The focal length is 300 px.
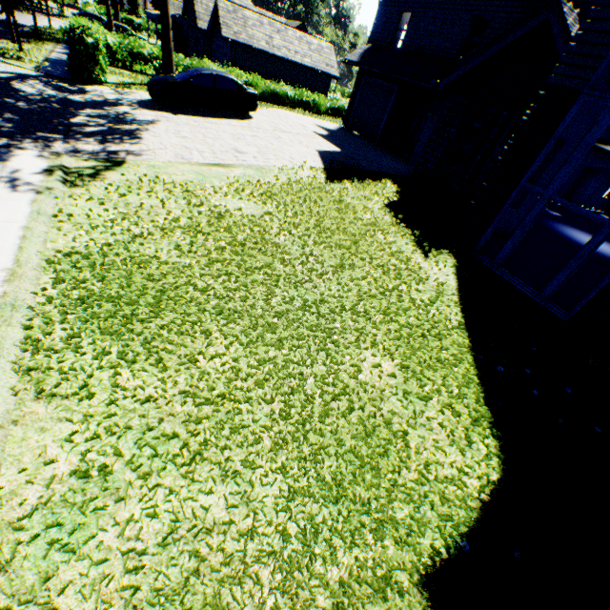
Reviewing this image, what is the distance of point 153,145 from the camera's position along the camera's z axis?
9836 millimetres

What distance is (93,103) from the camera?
12.2m

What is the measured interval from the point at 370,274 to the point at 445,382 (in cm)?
276

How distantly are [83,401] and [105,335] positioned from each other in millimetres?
970

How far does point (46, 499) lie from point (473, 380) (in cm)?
527

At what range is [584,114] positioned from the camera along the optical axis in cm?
791

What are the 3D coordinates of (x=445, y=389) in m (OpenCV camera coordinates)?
(2.03, 1.22, 4.41)

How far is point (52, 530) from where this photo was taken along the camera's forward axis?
2.54 meters

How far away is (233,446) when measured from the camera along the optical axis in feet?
11.0

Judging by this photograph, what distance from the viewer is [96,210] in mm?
6402

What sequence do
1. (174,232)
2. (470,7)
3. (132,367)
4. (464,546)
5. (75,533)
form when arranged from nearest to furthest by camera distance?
1. (75,533)
2. (464,546)
3. (132,367)
4. (174,232)
5. (470,7)

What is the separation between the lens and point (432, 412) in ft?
13.8

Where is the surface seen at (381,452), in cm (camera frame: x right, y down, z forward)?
(92, 177, 366)

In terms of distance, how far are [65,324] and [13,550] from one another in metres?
2.57

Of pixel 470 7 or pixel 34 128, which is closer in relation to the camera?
pixel 34 128

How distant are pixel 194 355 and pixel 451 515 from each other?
3.63 meters

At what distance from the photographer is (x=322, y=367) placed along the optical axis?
14.9 ft

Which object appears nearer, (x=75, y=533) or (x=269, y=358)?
(x=75, y=533)

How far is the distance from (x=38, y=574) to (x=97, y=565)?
0.39 meters

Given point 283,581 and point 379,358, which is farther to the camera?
point 379,358

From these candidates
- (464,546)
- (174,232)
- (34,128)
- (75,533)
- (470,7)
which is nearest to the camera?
(75,533)

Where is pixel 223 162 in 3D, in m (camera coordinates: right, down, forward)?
(-2.63, -4.59, 9.83)

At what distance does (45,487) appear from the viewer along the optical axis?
9.00 feet
